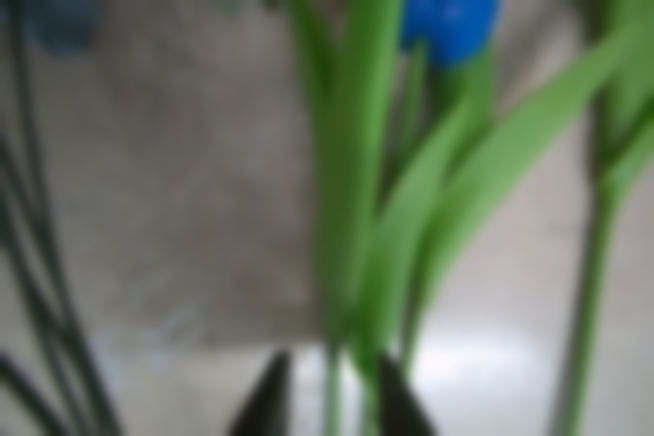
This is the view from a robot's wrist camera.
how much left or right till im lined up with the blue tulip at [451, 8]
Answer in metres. 0.033 to the right
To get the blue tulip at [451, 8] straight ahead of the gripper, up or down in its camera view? up
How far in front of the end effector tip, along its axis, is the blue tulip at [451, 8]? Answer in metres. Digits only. 0.026
